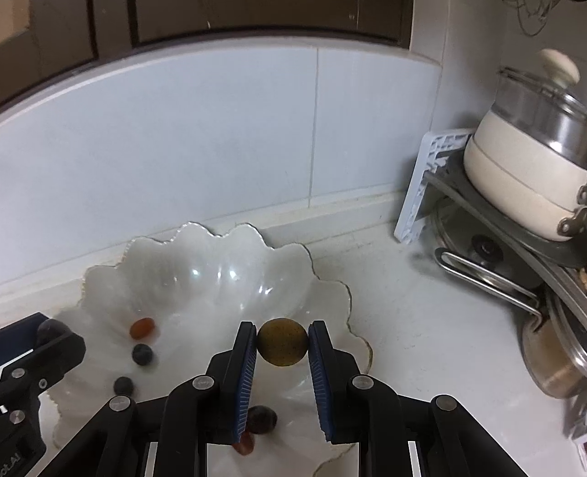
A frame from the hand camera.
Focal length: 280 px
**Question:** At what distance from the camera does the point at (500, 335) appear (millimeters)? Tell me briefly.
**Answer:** The distance between the lens and the point at (500, 335) is 269mm.

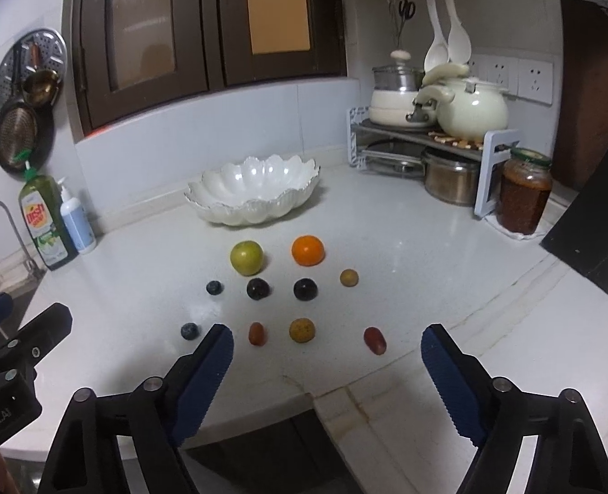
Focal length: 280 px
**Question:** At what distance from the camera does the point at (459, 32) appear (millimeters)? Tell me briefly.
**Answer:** The distance between the lens and the point at (459, 32) is 375mm.

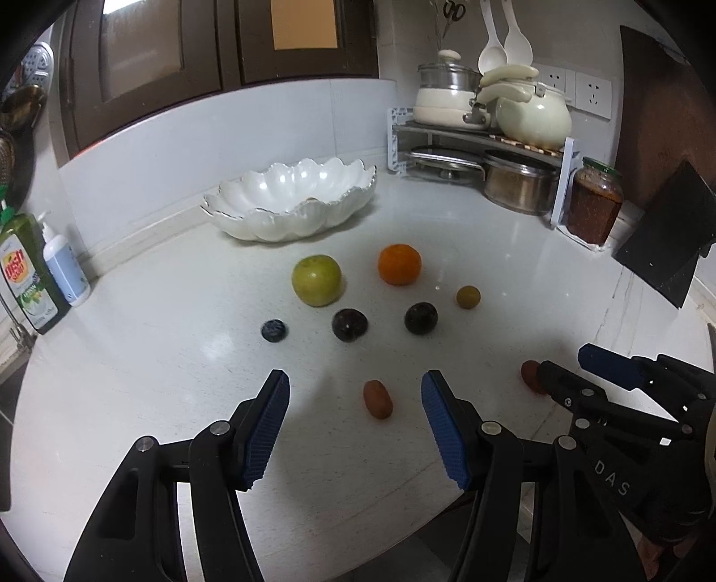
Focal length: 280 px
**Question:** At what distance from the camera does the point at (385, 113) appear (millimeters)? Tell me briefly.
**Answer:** The distance between the lens and the point at (385, 113) is 560mm.

